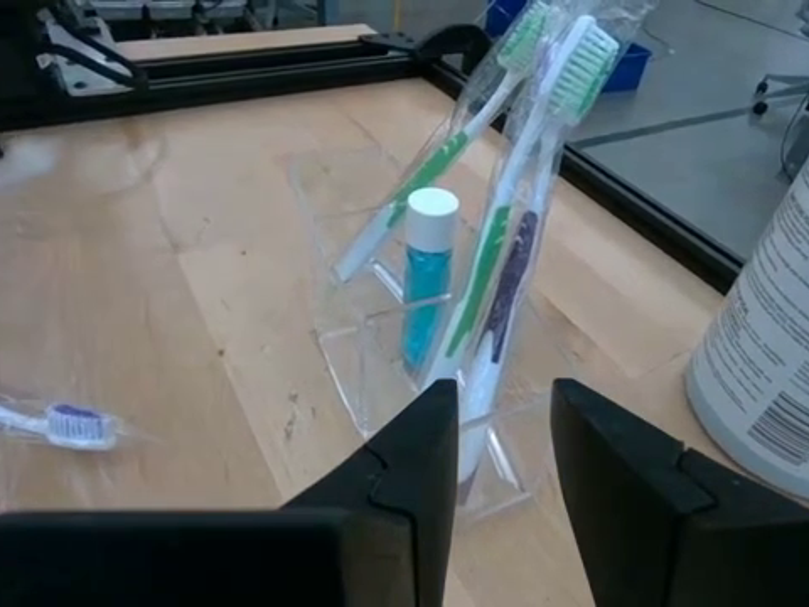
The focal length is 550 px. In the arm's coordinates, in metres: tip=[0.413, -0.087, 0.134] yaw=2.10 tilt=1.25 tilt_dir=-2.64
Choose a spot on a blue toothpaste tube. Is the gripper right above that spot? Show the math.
Blue toothpaste tube: pixel (423, 279)
Where the gripper would land: below the picture
Error right in the picture ≈ -0.019 m
Error up in the picture ≈ 0.124 m
Picture right, in the arm's axes = (cos(yaw), sin(yaw)) = (cos(2.10), sin(2.10)) = (-0.505, 0.863)
Picture up, in the arm's axes = (-sin(yaw), cos(yaw)) = (-0.863, -0.505)
Move = error right × picture right + error up × picture up = -0.019 × (-0.505, 0.863) + 0.124 × (-0.863, -0.505) = (-0.097, -0.079) m
Target = tip + move = (0.413, -0.087) + (-0.097, -0.079) = (0.316, -0.166) m
Length of the move = √((-0.097)² + (-0.079)²) = 0.125 m
Lined up (within 0.02 m)? 0.125 ≥ 0.02, so no
